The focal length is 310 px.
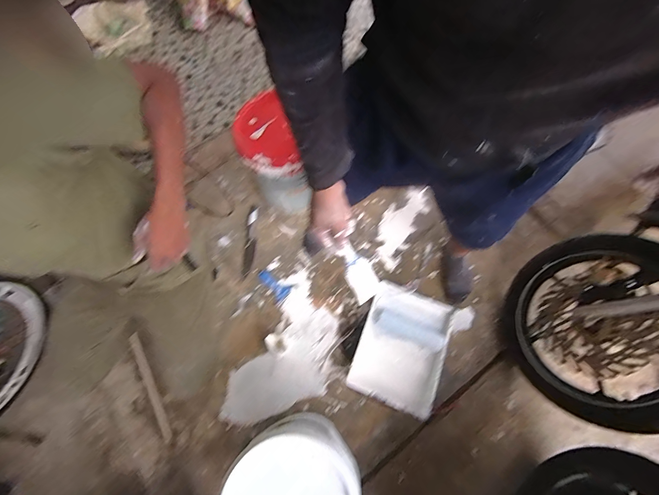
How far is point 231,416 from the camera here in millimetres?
1039

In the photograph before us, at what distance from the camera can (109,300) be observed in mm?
906

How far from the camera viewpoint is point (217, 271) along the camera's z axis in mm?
1220

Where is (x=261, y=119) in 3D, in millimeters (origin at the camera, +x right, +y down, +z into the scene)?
(-226, -428, 1049)

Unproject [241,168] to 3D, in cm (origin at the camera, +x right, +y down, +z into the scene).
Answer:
(-39.4, -35.4, 140.2)

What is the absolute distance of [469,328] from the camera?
1.141m

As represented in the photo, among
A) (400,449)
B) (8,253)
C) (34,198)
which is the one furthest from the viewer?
(400,449)

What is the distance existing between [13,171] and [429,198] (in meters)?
1.246

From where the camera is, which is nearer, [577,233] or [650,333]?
[650,333]

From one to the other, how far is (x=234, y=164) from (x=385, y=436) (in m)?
1.239

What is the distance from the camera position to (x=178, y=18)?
1.746 m

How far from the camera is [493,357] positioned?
110.2cm

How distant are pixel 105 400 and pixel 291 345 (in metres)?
0.641

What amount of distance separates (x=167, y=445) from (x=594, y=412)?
128.0 cm

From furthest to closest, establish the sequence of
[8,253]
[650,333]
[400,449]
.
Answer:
[400,449], [650,333], [8,253]

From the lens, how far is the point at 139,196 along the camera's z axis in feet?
2.188

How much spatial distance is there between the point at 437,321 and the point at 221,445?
83.0cm

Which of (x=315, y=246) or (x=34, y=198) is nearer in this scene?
(x=34, y=198)

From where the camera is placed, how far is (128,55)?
5.348 feet

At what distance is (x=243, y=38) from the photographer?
169.0 cm

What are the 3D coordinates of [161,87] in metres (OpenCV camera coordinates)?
(-0.308, -0.293, 0.575)

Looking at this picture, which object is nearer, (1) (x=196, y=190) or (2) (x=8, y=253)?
(2) (x=8, y=253)

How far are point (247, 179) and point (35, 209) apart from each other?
0.901 meters
